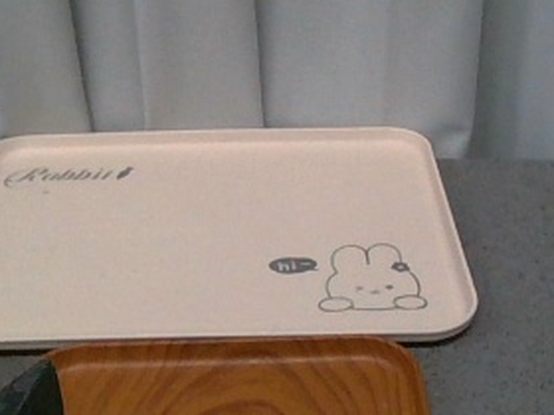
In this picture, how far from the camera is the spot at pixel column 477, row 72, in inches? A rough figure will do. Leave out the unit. 25
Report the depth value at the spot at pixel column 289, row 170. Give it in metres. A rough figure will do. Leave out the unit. 0.64
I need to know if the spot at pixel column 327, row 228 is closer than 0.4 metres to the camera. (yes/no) No
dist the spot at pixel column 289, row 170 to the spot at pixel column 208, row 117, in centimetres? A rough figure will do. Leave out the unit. 9
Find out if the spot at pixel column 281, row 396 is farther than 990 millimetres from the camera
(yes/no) No
